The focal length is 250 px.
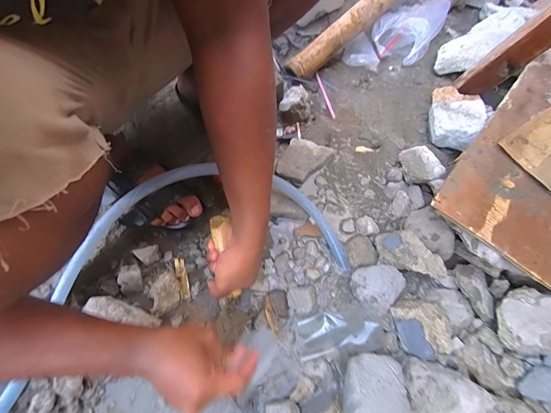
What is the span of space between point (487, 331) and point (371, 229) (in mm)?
231

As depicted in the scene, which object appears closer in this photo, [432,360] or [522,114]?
[432,360]

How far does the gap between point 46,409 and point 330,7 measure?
1.157m

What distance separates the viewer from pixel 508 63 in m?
0.575

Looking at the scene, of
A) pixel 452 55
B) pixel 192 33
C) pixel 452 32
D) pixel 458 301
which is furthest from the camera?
pixel 452 32

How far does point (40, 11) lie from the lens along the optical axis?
14.4 cm

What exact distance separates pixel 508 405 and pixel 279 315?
34.0cm

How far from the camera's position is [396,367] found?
360 mm

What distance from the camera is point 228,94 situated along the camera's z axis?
0.244 m

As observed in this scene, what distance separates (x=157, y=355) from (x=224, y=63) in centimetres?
29.1

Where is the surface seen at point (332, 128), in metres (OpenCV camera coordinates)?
(0.137, -0.185, 0.604)

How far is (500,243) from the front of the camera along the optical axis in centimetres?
37.8

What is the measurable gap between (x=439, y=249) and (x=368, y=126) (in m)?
0.318

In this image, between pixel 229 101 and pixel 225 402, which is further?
pixel 225 402

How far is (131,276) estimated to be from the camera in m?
0.414

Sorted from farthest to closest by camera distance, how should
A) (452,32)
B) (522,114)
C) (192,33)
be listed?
(452,32) > (522,114) > (192,33)

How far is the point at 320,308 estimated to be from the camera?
1.375 ft

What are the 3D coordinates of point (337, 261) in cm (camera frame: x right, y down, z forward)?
(11.2, 10.0, 45.9)

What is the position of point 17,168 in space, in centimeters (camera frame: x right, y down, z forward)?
(-12.1, -1.8, 11.8)

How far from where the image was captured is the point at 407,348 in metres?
0.400

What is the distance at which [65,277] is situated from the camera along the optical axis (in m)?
0.365

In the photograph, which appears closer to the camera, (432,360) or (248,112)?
(248,112)

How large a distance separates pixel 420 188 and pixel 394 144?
120mm
